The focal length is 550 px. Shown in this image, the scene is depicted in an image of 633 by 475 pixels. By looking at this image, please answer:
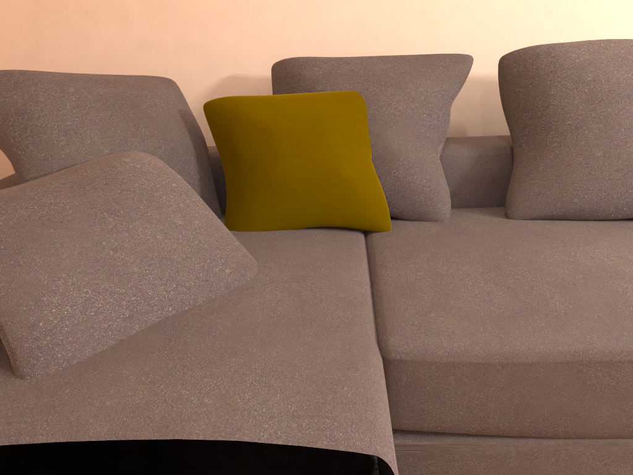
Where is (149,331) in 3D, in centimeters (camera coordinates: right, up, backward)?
(-36, -20, -118)

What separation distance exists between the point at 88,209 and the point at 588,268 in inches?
48.5

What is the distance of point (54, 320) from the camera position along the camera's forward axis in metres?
1.08

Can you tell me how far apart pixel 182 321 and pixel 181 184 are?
0.42 m

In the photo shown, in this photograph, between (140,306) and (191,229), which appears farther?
(191,229)

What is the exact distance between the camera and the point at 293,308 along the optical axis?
128 centimetres

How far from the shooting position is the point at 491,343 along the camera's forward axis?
1.16 metres

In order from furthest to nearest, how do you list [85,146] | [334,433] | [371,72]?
[371,72] → [85,146] → [334,433]

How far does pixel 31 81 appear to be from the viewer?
1.66 metres

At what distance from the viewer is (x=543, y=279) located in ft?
4.44

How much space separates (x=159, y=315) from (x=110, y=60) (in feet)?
5.22

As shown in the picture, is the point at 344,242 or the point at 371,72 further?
the point at 371,72

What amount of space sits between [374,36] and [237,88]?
0.63m

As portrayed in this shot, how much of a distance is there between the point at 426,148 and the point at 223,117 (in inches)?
27.5

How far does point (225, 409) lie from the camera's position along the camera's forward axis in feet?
3.07

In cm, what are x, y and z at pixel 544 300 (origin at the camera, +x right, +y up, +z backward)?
(53, -15, -127)

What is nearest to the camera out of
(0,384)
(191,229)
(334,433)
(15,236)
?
(334,433)

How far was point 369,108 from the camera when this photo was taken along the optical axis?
6.24 feet

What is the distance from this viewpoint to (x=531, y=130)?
1.85m

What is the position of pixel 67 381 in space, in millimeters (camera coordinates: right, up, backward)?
(-461, -267, -1013)

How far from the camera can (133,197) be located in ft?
4.33

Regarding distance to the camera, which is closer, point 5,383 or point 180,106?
point 5,383

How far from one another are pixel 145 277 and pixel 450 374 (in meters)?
0.70
